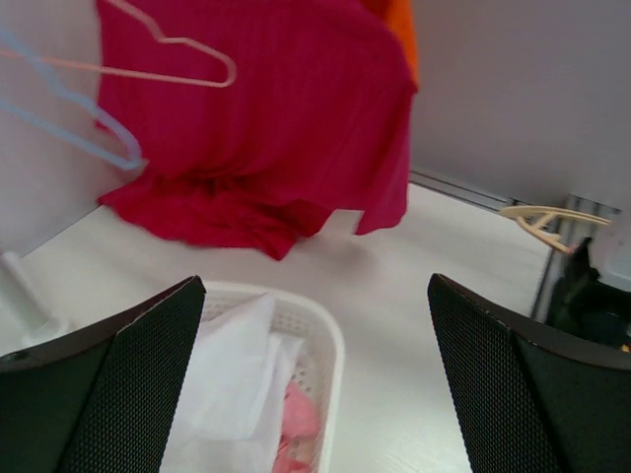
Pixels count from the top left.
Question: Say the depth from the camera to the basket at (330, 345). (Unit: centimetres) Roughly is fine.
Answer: About 41 cm

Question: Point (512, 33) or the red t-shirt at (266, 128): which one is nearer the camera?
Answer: The red t-shirt at (266, 128)

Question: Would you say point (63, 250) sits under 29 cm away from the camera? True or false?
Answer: False

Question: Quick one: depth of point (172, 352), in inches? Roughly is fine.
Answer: About 5 in

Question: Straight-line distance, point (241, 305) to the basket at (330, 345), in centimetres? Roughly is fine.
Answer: About 11 cm

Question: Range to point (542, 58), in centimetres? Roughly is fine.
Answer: About 57 cm

